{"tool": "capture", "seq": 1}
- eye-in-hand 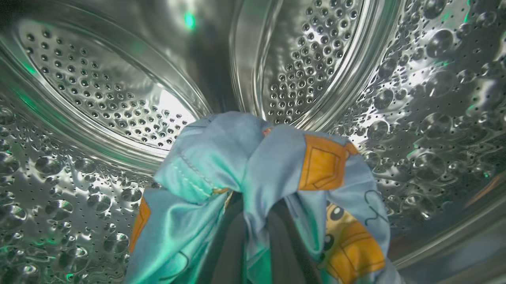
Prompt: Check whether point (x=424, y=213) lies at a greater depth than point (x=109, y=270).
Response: nope

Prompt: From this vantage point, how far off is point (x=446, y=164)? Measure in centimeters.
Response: 16.8

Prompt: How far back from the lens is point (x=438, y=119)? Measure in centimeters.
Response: 17.8

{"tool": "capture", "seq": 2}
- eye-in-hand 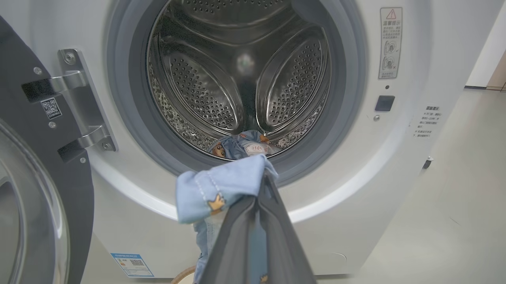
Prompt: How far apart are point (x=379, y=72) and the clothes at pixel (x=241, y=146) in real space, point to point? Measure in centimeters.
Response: 26.0

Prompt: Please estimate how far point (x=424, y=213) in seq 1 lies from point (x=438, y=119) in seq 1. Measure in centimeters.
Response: 9.1

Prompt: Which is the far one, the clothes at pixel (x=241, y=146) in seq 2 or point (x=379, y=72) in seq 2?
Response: clothes at pixel (x=241, y=146) in seq 2

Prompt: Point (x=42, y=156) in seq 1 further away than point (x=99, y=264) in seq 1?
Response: yep

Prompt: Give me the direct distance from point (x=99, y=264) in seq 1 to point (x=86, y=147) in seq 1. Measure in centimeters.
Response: 16.4

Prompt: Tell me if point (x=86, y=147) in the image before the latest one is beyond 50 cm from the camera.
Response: nope

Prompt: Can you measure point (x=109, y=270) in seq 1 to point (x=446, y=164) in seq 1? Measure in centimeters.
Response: 34.1

